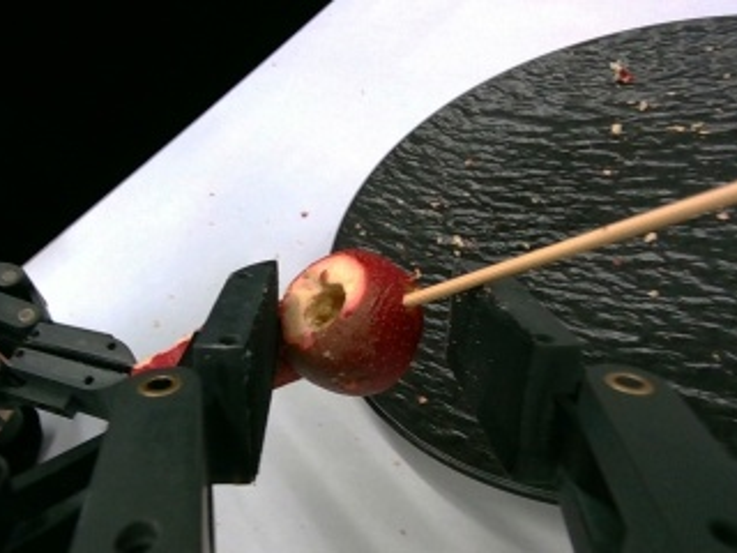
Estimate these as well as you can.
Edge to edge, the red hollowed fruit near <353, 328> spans 1 inch.
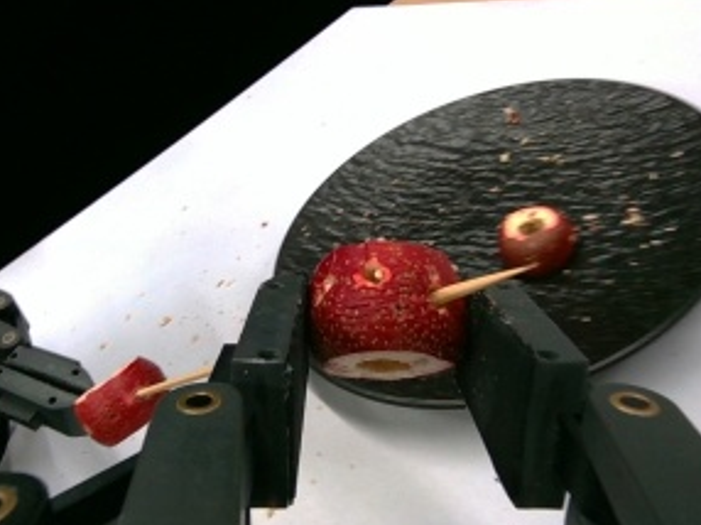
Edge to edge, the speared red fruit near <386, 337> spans 1 inch.
